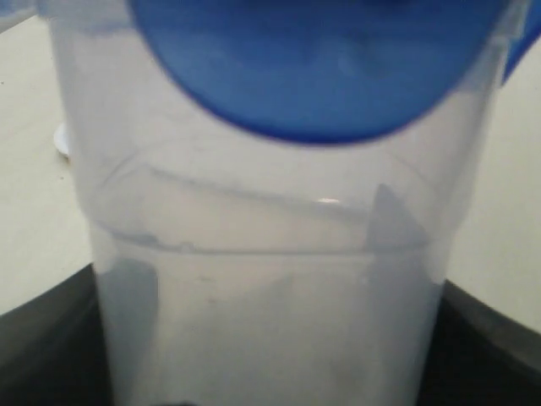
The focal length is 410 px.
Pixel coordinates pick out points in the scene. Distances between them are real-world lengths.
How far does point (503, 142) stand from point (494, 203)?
0.207 feet

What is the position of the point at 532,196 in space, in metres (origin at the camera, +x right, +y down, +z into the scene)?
(0.157, 0.008, 0.251)

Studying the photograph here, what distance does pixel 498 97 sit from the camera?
0.330 m

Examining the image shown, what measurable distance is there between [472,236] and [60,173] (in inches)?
10.51

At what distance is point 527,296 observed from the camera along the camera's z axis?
0.666ft

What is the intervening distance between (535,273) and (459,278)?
38 millimetres

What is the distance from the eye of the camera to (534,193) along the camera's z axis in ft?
0.828

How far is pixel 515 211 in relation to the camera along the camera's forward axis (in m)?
0.243

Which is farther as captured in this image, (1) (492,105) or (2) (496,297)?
(1) (492,105)

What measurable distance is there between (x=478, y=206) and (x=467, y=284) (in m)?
0.058

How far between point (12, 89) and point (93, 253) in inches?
9.09

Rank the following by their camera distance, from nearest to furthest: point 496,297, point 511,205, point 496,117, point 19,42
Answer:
point 496,297 → point 511,205 → point 496,117 → point 19,42

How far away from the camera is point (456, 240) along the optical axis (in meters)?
0.230

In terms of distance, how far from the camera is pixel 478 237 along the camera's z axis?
0.231 m

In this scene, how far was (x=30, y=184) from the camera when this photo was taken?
285mm

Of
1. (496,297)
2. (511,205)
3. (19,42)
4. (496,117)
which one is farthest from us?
(19,42)

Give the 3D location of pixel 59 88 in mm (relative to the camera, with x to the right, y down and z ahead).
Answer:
(-190, -87, 380)

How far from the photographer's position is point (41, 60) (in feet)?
1.398

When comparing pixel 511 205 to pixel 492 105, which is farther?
pixel 492 105

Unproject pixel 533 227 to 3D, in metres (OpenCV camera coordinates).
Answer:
(0.147, 0.024, 0.233)

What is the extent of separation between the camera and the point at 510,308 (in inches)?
7.83

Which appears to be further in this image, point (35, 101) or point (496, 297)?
point (35, 101)

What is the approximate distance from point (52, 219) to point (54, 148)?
0.253ft
